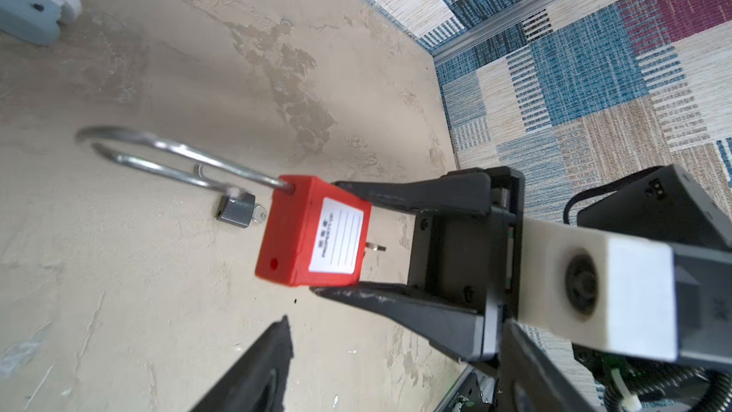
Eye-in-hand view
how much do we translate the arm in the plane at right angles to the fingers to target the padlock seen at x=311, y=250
1.2 in left and 0.4 in up
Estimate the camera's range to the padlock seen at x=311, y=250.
4.5 in
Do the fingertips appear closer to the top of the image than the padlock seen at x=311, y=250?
no
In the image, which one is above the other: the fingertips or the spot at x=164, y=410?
the fingertips
